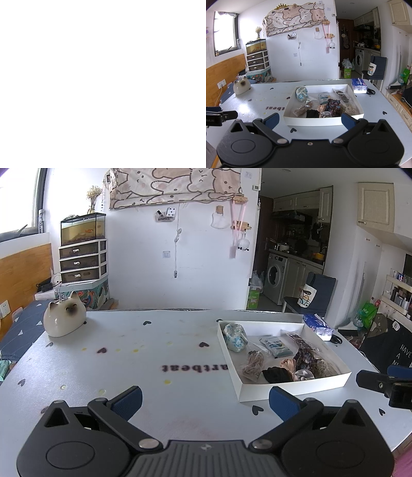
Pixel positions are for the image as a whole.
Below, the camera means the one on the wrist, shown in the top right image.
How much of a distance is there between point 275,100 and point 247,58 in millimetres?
1235

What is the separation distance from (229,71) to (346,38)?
11.670ft

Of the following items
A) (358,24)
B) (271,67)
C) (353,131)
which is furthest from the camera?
(358,24)

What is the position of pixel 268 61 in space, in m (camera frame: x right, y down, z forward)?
(-0.726, -0.475, 1.471)

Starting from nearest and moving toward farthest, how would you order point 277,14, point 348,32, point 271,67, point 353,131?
1. point 353,131
2. point 277,14
3. point 271,67
4. point 348,32

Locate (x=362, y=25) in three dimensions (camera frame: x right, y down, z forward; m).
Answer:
(1.582, -1.963, 2.146)

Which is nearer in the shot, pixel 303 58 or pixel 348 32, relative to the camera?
pixel 303 58

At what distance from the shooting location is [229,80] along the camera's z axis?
1.097 m

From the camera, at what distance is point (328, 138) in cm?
30.6

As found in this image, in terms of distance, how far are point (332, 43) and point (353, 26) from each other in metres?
2.509

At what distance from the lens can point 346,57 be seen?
10.690ft

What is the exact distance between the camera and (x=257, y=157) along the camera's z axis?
0.119ft

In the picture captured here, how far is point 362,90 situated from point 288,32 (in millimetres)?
1313

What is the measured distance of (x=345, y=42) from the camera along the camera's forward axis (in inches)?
119.68

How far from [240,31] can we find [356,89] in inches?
83.47

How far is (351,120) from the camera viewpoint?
94 mm

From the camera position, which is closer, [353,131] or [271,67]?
[353,131]

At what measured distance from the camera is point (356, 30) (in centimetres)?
271.0

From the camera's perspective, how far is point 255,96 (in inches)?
24.21

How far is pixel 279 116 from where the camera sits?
431 millimetres

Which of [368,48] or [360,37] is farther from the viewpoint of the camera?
[360,37]

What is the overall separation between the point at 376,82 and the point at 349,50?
5.866 ft

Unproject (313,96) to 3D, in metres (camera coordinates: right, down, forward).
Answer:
(0.009, 0.038, 0.560)
